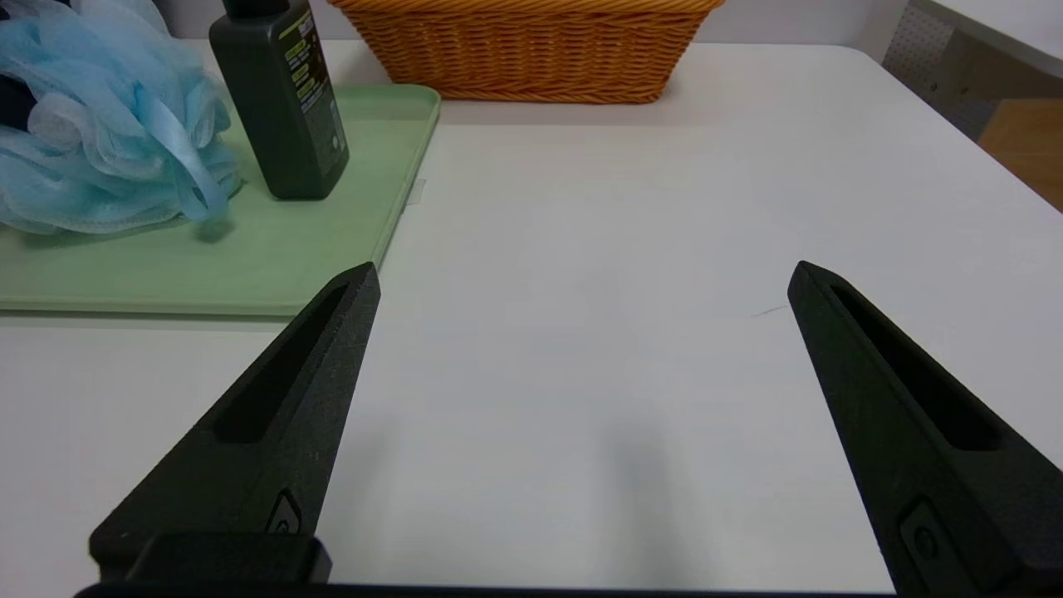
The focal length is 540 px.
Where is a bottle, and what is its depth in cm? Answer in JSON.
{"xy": [263, 36], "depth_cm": 26.8}
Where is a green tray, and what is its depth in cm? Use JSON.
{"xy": [245, 267], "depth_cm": 29.0}
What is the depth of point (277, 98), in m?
0.288
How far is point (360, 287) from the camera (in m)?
0.104
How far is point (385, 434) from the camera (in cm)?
21.6
